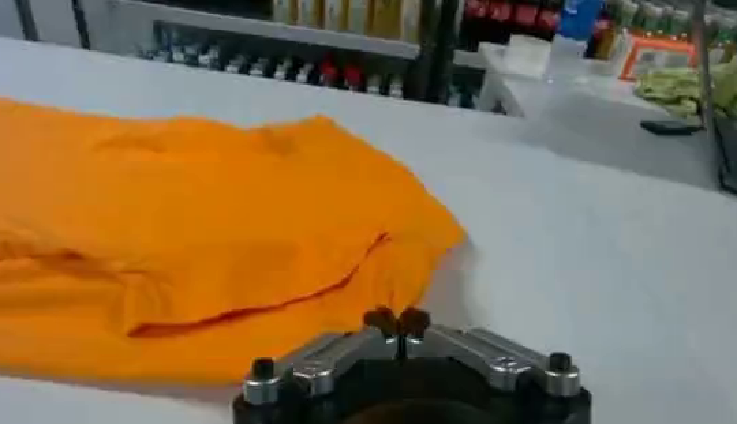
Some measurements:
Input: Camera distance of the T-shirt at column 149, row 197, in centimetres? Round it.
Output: about 36 centimetres
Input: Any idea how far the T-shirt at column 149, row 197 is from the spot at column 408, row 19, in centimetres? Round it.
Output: about 111 centimetres
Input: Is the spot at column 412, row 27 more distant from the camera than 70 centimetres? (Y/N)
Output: Y
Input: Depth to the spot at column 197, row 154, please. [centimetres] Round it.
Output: about 43 centimetres
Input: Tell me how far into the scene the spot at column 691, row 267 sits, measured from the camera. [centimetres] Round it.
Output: about 38 centimetres
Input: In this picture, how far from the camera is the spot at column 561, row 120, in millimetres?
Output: about 693 millimetres
